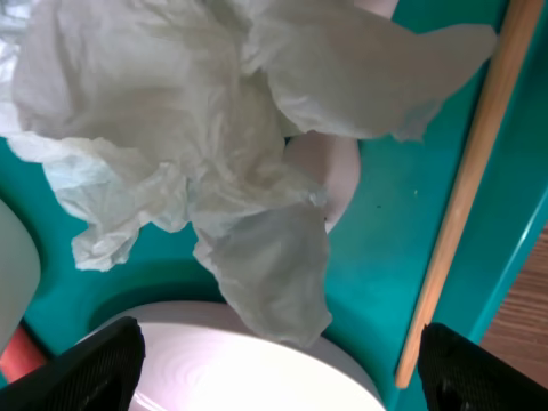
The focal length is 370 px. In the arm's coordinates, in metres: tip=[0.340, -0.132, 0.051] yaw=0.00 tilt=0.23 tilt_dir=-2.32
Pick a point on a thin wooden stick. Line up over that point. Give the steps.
Thin wooden stick: at (468, 195)
Spot straight below the gripper: (284, 306)
Gap right in the image ~ 0.053 m
Gap up in the image ~ 0.017 m
Image right, in the arm's axes = (cos(yaw), sin(yaw)) = (cos(0.00), sin(0.00)) = (1.000, 0.000)
Image up, in the arm's axes = (-sin(yaw), cos(yaw)) = (0.000, 1.000)
Move = gap right * image right + gap up * image up = 0.053 * (1.000, 0.000) + 0.017 * (0.000, 1.000) = (0.053, 0.017) m
Goal = tip + move = (0.340, -0.132) + (0.053, 0.017) = (0.393, -0.115) m
Distance to move = sqrt(0.053**2 + 0.017**2) = 0.056 m
Lined up to begin with (within 0.02 m)? 0.056 >= 0.02, so no
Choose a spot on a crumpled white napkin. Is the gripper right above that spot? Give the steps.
Crumpled white napkin: at (201, 148)
Spot straight below the gripper: (284, 306)
Gap right in the image ~ -0.022 m
Gap up in the image ~ 0.042 m
Image right, in the arm's axes = (cos(yaw), sin(yaw)) = (cos(0.00), sin(0.00)) = (1.000, 0.000)
Image up, in the arm's axes = (-sin(yaw), cos(yaw)) = (0.000, 1.000)
Move = gap right * image right + gap up * image up = -0.022 * (1.000, 0.000) + 0.042 * (0.000, 1.000) = (-0.022, 0.042) m
Goal = tip + move = (0.340, -0.132) + (-0.022, 0.042) = (0.318, -0.090) m
Distance to move = sqrt((-0.022)**2 + 0.042**2) = 0.047 m
Lined up (within 0.02 m)? 0.047 >= 0.02, so no
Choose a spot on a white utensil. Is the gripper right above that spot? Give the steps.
White utensil: at (337, 182)
Spot straight below the gripper: (284, 306)
Gap right in the image ~ 0.011 m
Gap up in the image ~ 0.022 m
Image right, in the arm's axes = (cos(yaw), sin(yaw)) = (cos(0.00), sin(0.00)) = (1.000, 0.000)
Image up, in the arm's axes = (-sin(yaw), cos(yaw)) = (0.000, 1.000)
Move = gap right * image right + gap up * image up = 0.011 * (1.000, 0.000) + 0.022 * (0.000, 1.000) = (0.011, 0.022) m
Goal = tip + move = (0.340, -0.132) + (0.011, 0.022) = (0.351, -0.110) m
Distance to move = sqrt(0.011**2 + 0.022**2) = 0.025 m
Lined up (within 0.02 m)? 0.025 >= 0.02, so no
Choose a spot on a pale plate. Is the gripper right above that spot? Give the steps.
Pale plate: at (247, 365)
Spot straight below the gripper: (284, 306)
Gap right in the image ~ -0.027 m
Gap up in the image ~ -0.111 m
Image right, in the arm's axes = (cos(yaw), sin(yaw)) = (cos(0.00), sin(0.00)) = (1.000, 0.000)
Image up, in the arm's axes = (-sin(yaw), cos(yaw)) = (0.000, 1.000)
Move = gap right * image right + gap up * image up = -0.027 * (1.000, 0.000) + (-0.111) * (0.000, 1.000) = (-0.027, -0.111) m
Goal = tip + move = (0.340, -0.132) + (-0.027, -0.111) = (0.313, -0.243) m
Distance to move = sqrt((-0.027)**2 + (-0.111)**2) = 0.114 m
Lined up (within 0.02 m)? 0.114 >= 0.02, so no
